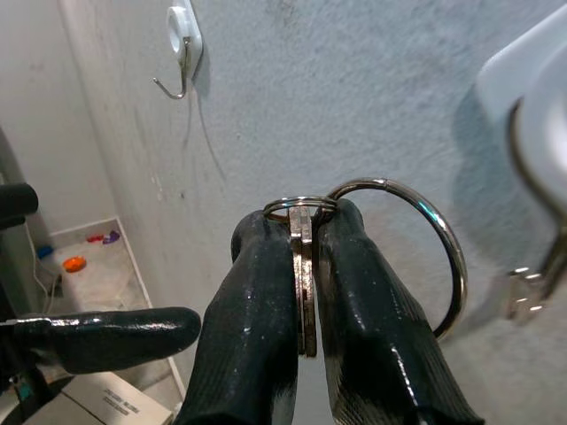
Please report the distance between the lens and the key @ (304, 282). In mm, please. 81
Please report the distance between the lens and the point at (190, 62). In mm, please. 235
Please report the distance between the lens and the point at (495, 65). In mm, please. 72
Please report the distance between the lens and the point at (431, 84). In mm, please. 87
Please report the distance between the lens and the point at (338, 118). In mm, please. 119
Please report the distance between the lens and the point at (529, 332). In mm, please. 79
